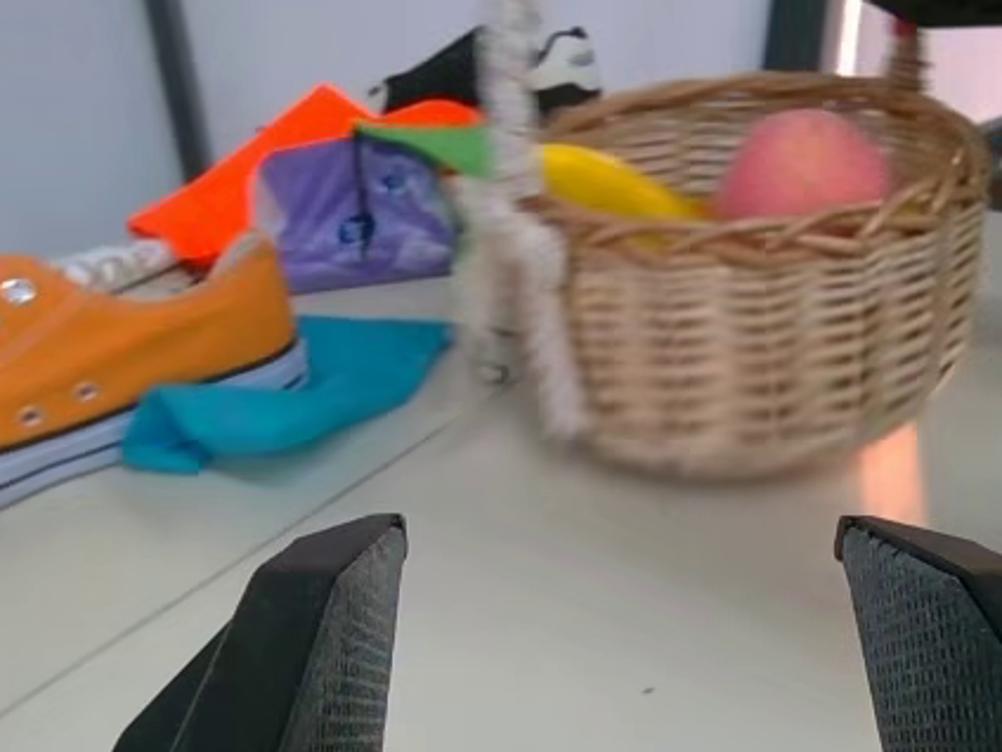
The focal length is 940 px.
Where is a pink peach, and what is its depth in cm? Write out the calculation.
Pixel: (804, 159)
Edge pixels: (725, 175), (879, 149)
Size in the image = √((879 − 725)² + (175 − 149)²) = 156 px
True size ≈ 5.8 cm
Distance from the camera = focal length × true size ÷ size in the image = 940 × 5.8 ÷ 156 = 34.9 cm
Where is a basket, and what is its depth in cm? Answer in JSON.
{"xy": [693, 348], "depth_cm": 31.4}
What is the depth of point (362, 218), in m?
0.59
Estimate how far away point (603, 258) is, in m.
0.30
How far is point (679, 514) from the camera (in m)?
0.36
